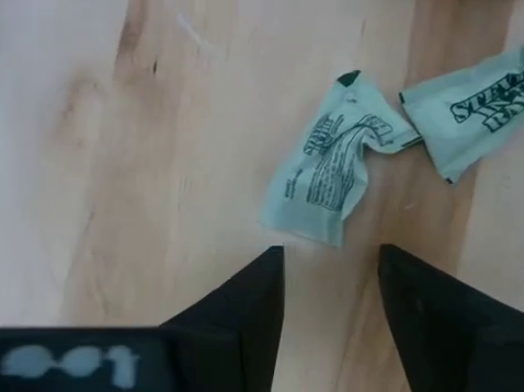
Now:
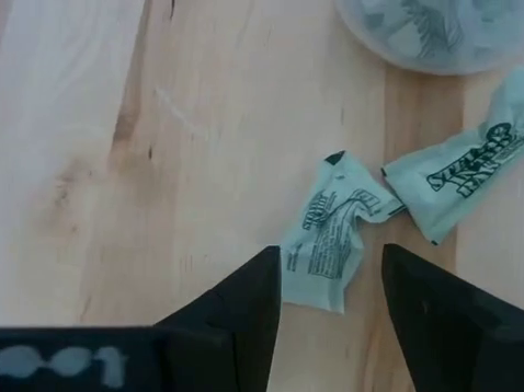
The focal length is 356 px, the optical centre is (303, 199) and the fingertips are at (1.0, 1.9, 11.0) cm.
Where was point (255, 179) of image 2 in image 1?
[261, 99]
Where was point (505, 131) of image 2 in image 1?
out of view
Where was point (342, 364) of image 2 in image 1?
[336, 304]
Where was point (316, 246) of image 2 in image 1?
[316, 173]
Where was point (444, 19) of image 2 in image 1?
out of view
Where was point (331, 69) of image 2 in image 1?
out of view
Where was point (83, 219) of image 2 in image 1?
[88, 135]
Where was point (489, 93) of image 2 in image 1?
out of view
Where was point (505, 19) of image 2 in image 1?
out of view
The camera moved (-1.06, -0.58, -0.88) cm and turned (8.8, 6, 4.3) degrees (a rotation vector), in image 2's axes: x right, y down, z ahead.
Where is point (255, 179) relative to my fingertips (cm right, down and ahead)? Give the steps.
Same point in image 1: (261, 99)
Lens distortion: small
With the camera's turn undone = (261, 99) rotated by (-8.8, -6, -4.3) degrees = (219, 159)
Disparity in x = 219 - 255 = -36 px
Pixels from centre = 219 - 303 = -84 px
Depth = (focal length * move right - pixels from centre * move ahead) / disparity = (356 * (-1.06) - (-84) * (-0.88)) / (-36) = (-377.36 - 73.92) / (-36) = -451.28 / (-36) = 12.5 cm
Right of the camera = (x - centre x) * depth / focal length = (255 - 303) * 12.5 / 356 = -1.7 cm
Down from the camera = (y - centre y) * depth / focal length = (179 - 199) * 12.5 / 356 = -0.7 cm
Offset = (right, down, depth) - fingertips = (-1.7, -0.7, 12.5) - (1.0, 1.9, 11.0) = (-2.7, -2.6, 1.5) cm
Between the fingers? no
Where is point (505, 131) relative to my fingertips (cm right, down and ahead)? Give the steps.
Same point in image 1: out of view, so can't triangulate
Depth ≈ 10.6 cm
Right of the camera = (x - centre x) * depth / focal length = (505 - 303) * 10.6 / 356 = 6.0 cm
Down from the camera = (y - centre y) * depth / focal length = (131 - 199) * 10.6 / 356 = -2.0 cm
Offset = (right, down, depth) - fingertips = (6.0, -2.0, 10.6) - (1.0, 1.9, 11.0) = (5.0, -3.9, -0.4) cm
Between the fingers? no
